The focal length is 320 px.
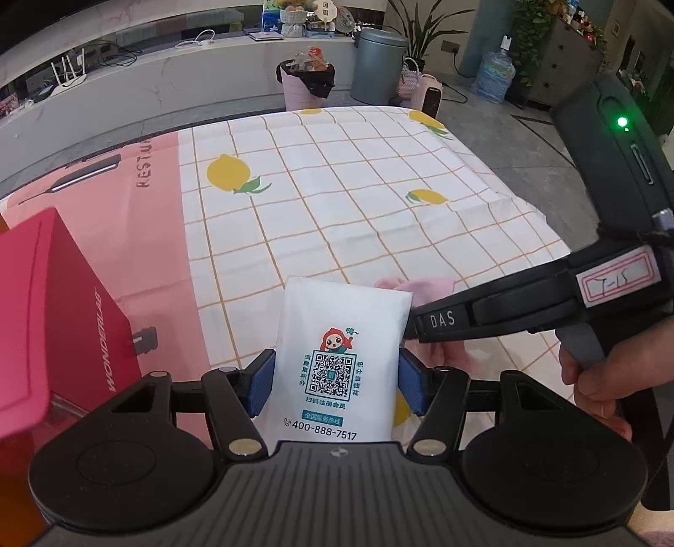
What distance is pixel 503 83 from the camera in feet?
5.75

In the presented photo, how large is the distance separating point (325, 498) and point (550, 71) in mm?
2969

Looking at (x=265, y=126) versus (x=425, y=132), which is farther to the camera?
(x=425, y=132)

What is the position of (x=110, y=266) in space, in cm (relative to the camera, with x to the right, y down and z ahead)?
(-19.4, -1.3, 21.7)

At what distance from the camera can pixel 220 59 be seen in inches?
43.20

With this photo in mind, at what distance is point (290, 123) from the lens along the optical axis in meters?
0.37

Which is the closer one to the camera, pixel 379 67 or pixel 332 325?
pixel 332 325

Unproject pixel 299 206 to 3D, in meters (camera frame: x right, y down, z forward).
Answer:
(-0.036, -0.068, 0.281)

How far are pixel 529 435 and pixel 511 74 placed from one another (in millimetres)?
2556

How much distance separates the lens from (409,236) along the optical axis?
276mm

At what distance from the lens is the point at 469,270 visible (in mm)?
260

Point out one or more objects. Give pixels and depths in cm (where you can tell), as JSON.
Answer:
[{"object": "red box", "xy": [55, 320]}, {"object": "white tissue pack", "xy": [339, 358], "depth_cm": 13.2}]

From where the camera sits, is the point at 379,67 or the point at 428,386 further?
the point at 379,67

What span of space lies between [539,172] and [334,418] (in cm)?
169.3

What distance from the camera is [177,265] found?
0.23 meters

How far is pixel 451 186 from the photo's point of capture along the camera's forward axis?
33.1cm

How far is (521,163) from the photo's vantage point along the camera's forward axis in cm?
132.3

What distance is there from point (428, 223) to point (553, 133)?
2.47m
